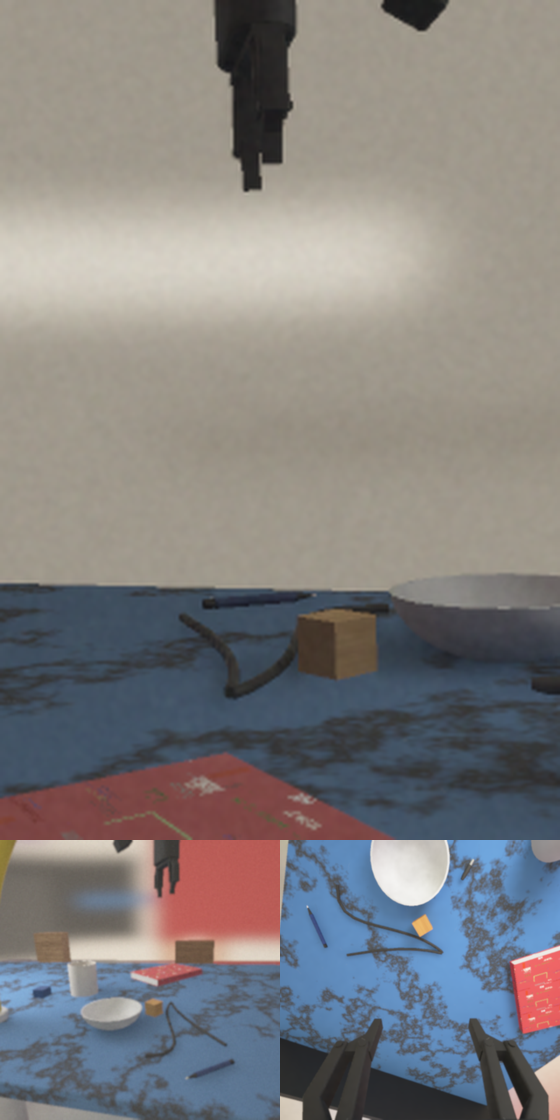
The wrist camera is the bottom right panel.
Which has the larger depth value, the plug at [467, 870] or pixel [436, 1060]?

Pixel [436, 1060]

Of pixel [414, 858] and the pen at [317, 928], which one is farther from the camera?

The pen at [317, 928]

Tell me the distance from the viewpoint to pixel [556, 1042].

Approximately 51.1 cm

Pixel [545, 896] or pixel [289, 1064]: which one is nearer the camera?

Pixel [545, 896]

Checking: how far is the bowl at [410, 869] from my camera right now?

Approximately 30.9 cm

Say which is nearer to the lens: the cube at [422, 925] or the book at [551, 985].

The cube

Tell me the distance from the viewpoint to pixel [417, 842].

Approximately 28.9 cm

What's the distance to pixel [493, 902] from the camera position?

Approximately 33.0 cm

